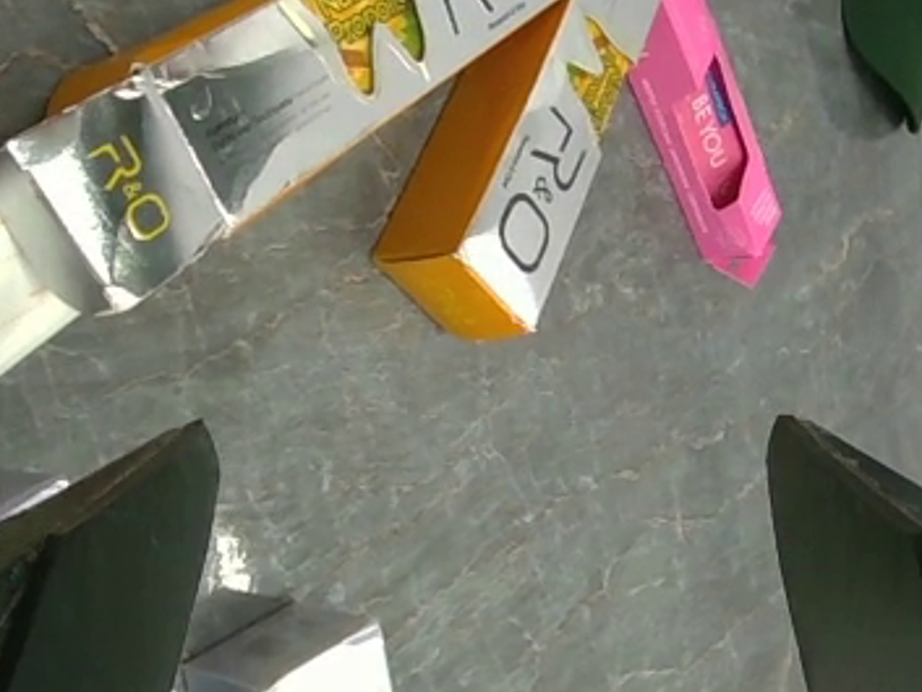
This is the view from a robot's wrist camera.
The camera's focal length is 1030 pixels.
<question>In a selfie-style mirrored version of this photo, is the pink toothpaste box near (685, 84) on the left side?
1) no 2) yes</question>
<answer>2)</answer>
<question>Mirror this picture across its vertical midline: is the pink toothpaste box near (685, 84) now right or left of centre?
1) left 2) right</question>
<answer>1)</answer>
